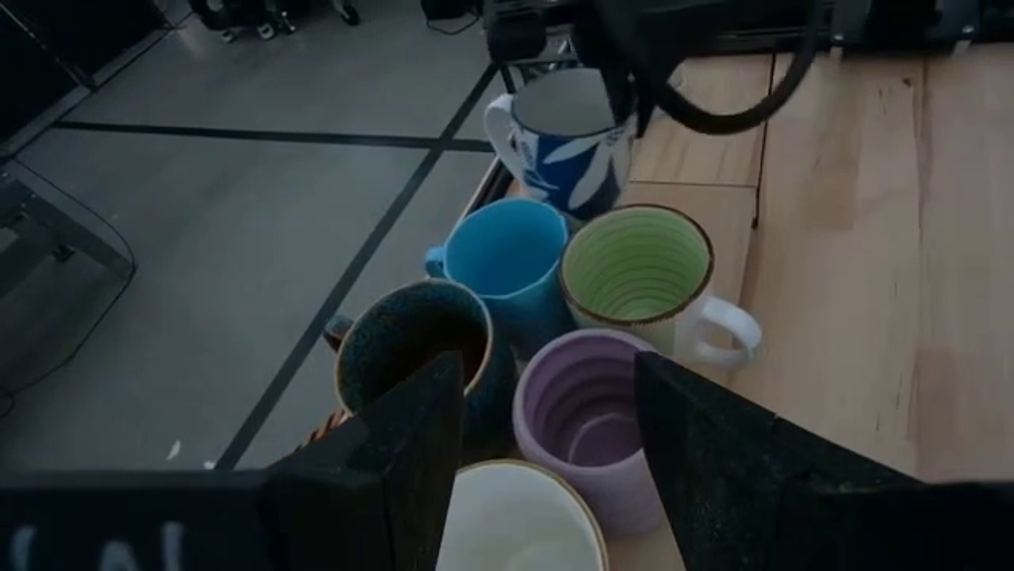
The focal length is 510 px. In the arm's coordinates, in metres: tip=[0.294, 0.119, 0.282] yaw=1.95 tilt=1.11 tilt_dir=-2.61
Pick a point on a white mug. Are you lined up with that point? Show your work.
White mug: at (515, 521)
Going straight down, the gripper lands: below the image
Error right in the image ≈ -0.049 m
Error up in the image ≈ 0.017 m
Image right, in the arm's axes = (cos(yaw), sin(yaw)) = (cos(1.95), sin(1.95)) = (-0.370, 0.929)
Image up, in the arm's axes = (-sin(yaw), cos(yaw)) = (-0.929, -0.370)
Move = error right * image right + error up * image up = -0.049 * (-0.370, 0.929) + 0.017 * (-0.929, -0.370) = (0.002, -0.052) m
New position = tip + move = (0.294, 0.119) + (0.002, -0.052) = (0.296, 0.067) m
Length of the move = sqrt(0.002^2 + (-0.052)^2) = 0.052 m
Lined up (within 0.02 m)? 0.052 >= 0.02, so no
